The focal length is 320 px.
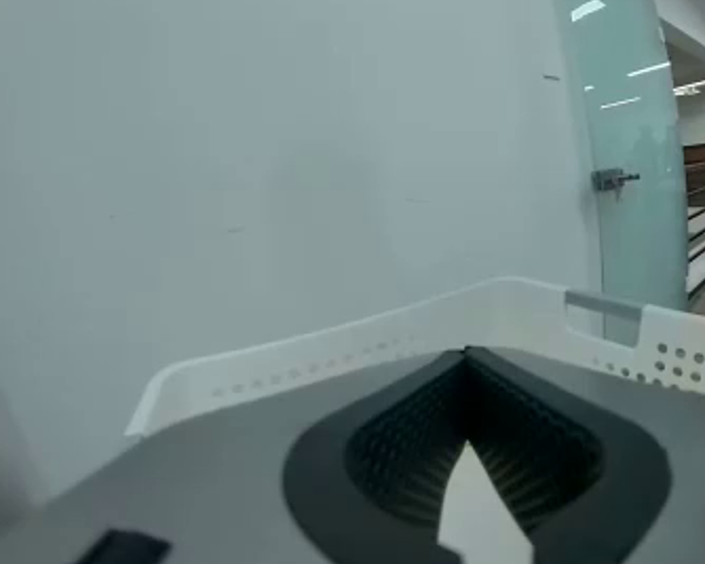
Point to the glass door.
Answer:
[636,134]

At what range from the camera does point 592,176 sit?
2.758 ft

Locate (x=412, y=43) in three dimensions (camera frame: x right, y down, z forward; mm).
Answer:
(124, -636, 695)

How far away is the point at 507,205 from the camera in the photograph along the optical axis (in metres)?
0.88

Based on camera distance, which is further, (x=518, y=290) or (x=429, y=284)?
(x=429, y=284)

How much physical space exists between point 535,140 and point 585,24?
0.62 m

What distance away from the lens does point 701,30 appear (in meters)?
1.11

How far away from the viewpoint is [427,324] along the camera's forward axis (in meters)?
0.34

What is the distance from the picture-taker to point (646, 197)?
984mm

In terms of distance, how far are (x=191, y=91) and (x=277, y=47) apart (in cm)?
22.3

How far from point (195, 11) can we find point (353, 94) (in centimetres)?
43.8

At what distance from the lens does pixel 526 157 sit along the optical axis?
0.85 metres

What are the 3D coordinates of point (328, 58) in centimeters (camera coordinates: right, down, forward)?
(-9.3, -53.0, 67.4)

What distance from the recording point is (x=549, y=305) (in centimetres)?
28.4

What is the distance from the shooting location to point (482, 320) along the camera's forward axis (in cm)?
35.1

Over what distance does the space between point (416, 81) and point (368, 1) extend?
262 mm

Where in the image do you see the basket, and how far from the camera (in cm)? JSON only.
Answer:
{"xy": [423, 339], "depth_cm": 33.7}

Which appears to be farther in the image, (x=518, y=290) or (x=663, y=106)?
(x=663, y=106)

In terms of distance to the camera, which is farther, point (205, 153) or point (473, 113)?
point (473, 113)
